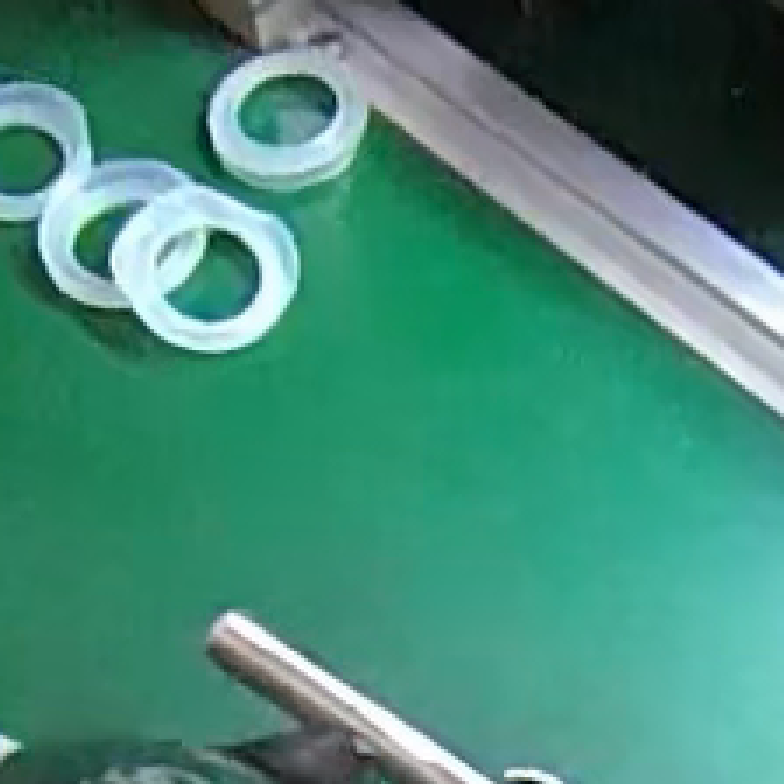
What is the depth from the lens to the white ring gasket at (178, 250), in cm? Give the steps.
Opposite edges: (109, 268), (302, 268)
Actual span across the line of sight ~ 6.6 cm
Span in the image = 302 - 109 = 193 px
Focal length ~ 1960 px
Distance = focal length * actual span / span in the image = 1960 * 6.6 / 193 = 67.0 cm
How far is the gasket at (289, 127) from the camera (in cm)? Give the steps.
Opposite edges: (204, 119), (370, 119)
Actual span across the line of sight ~ 6.0 cm
Span in the image = 370 - 204 = 166 px
Distance = focal length * actual span / span in the image = 1960 * 6.0 / 166 = 70.8 cm
